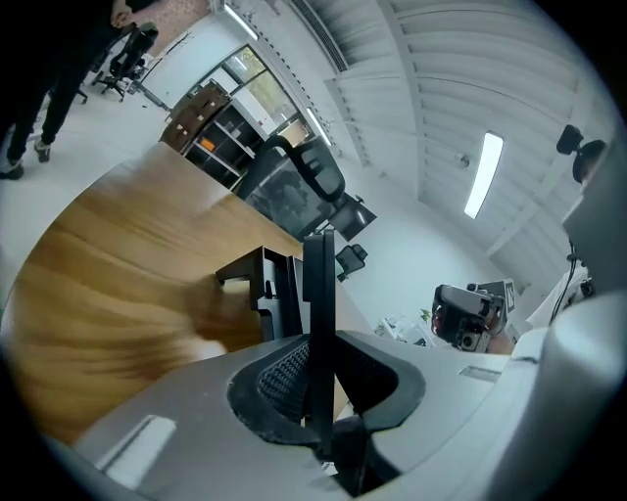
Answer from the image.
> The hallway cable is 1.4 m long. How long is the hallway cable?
1.4 m
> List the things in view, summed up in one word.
Furniture
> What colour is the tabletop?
Wood brown
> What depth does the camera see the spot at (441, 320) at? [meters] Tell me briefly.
The spot at (441, 320) is at a depth of 0.174 metres.
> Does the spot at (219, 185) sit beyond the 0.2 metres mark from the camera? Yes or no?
yes
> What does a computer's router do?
A router passes data between a computer's local network and other networks, such as the internet.
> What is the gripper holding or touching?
A thin, upright black object
